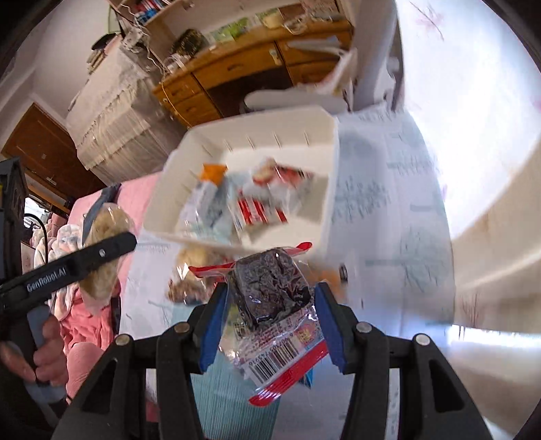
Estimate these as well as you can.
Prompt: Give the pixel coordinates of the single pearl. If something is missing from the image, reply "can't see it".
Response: can't see it

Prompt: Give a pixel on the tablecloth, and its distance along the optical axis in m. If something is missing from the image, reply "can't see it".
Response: (x=390, y=202), 0.287 m

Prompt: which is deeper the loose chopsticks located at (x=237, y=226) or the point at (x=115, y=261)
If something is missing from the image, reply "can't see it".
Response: can't see it

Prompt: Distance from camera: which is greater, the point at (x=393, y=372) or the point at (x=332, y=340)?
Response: The point at (x=393, y=372) is the farther one.

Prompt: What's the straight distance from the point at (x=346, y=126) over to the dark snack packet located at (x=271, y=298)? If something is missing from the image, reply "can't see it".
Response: roughly 0.392 m

